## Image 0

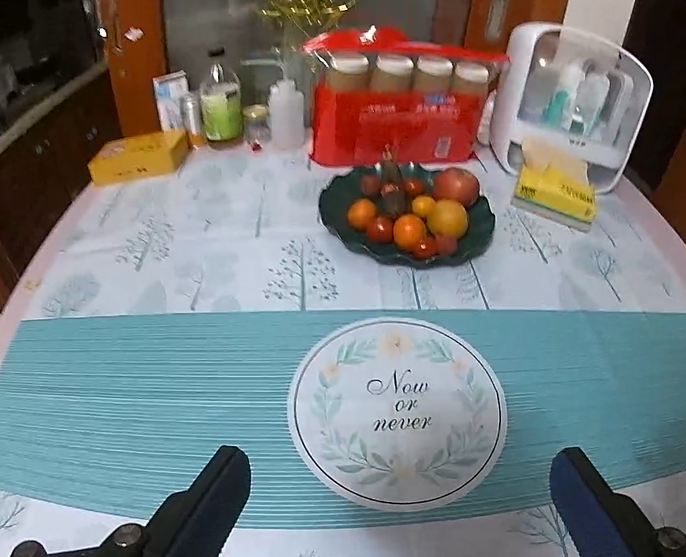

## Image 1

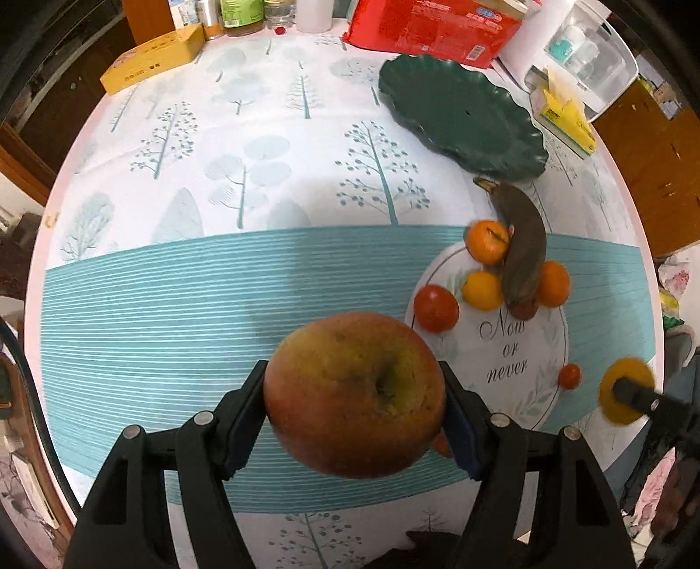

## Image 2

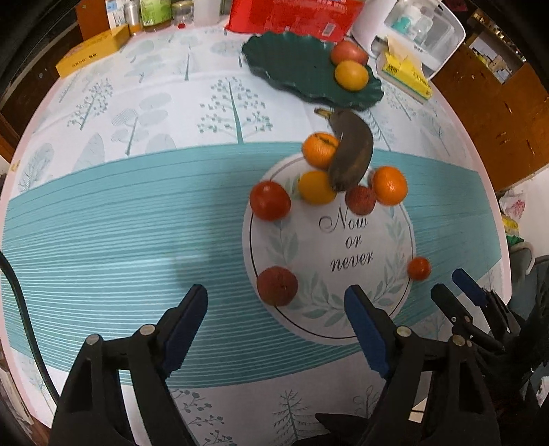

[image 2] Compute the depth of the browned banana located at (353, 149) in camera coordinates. 161 millimeters
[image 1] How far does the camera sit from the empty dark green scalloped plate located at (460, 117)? 259 millimeters
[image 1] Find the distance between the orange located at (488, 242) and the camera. 196 millimeters
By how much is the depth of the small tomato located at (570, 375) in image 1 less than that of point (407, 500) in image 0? 95 millimeters
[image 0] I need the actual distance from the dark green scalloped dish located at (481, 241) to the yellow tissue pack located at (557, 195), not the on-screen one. 186 millimeters
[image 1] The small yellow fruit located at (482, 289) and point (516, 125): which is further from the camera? Point (516, 125)
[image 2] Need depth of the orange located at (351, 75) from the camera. 236 millimeters
